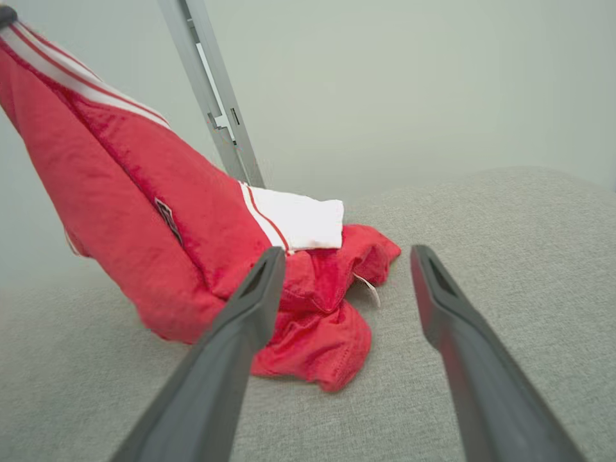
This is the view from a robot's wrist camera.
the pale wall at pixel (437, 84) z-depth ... 66.3 centimetres
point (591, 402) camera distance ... 16.3 centimetres
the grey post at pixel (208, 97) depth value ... 69.4 centimetres
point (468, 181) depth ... 44.2 centimetres
